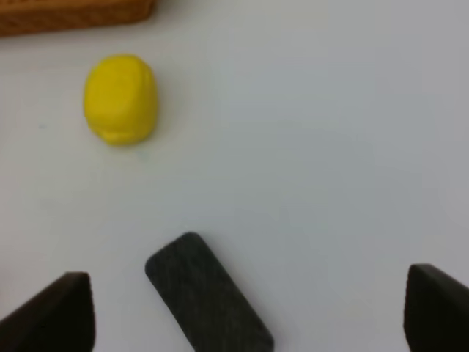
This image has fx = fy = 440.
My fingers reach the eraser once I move 0.8 inches to the left, 5.0 inches down and 6.5 inches forward.
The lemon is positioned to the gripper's left.
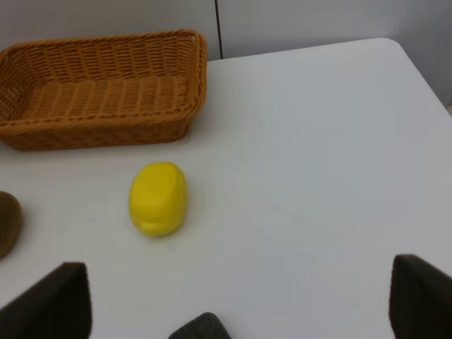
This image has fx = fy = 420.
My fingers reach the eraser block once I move 0.9 inches to the left, 7.5 inches down and 7.5 inches forward.
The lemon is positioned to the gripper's left.
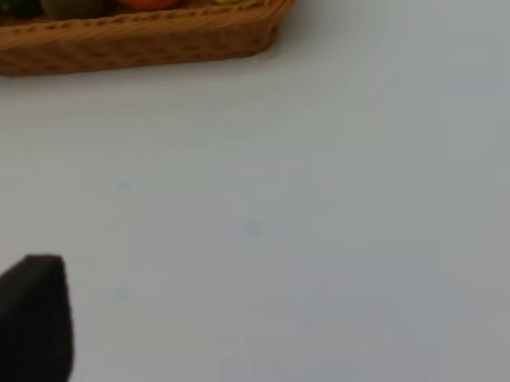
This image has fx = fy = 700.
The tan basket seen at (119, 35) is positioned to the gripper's left.
